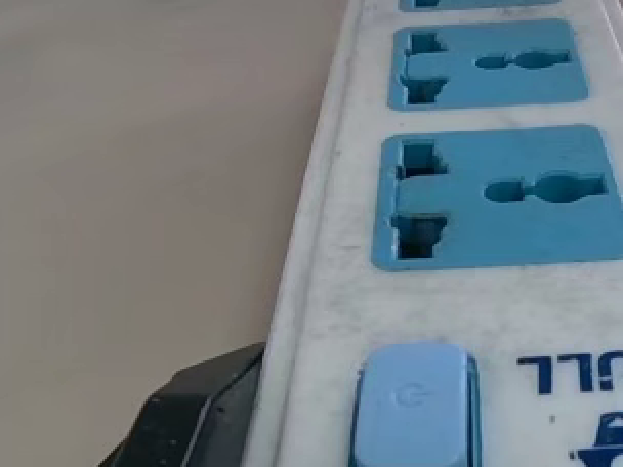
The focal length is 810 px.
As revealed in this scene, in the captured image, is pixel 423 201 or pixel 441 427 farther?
pixel 423 201

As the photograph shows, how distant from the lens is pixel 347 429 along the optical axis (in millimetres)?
81

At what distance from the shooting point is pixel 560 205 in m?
0.106

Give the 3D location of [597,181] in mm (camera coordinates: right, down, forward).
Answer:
(40, -7, 111)

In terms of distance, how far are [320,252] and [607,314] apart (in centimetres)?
3.8

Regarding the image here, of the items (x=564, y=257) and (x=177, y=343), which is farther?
(x=177, y=343)

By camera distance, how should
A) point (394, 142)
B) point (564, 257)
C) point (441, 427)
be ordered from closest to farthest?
point (441, 427)
point (564, 257)
point (394, 142)

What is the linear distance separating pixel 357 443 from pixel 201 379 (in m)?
0.020

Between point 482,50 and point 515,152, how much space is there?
0.120 feet

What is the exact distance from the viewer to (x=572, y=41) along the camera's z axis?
147mm

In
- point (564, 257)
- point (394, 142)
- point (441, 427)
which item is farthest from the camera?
point (394, 142)

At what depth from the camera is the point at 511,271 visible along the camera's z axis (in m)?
0.097

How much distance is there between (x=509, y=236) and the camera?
103 mm

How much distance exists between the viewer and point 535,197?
0.357ft

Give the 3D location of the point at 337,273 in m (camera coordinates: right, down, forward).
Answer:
(0.003, 0.005, 0.102)

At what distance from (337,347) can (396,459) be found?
0.068 ft

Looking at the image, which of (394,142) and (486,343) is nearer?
(486,343)

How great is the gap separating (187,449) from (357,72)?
0.300 feet

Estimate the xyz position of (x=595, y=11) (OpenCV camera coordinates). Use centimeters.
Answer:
(5.6, -4.4, 15.7)

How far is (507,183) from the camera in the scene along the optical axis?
0.113m

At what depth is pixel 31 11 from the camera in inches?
11.15

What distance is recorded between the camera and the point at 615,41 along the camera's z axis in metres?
0.146

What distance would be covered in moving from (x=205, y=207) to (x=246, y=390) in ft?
0.305
